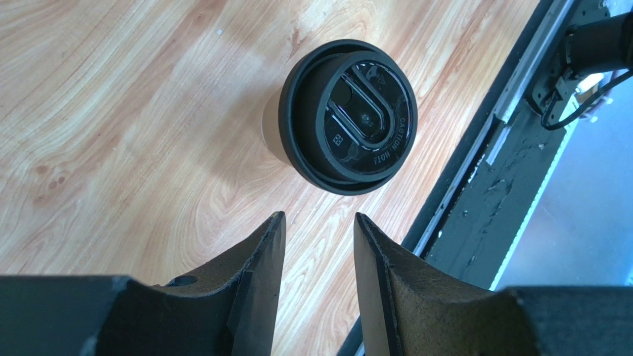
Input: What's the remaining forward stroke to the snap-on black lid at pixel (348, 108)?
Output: 54 millimetres
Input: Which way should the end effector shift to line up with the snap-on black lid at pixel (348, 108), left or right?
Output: Right
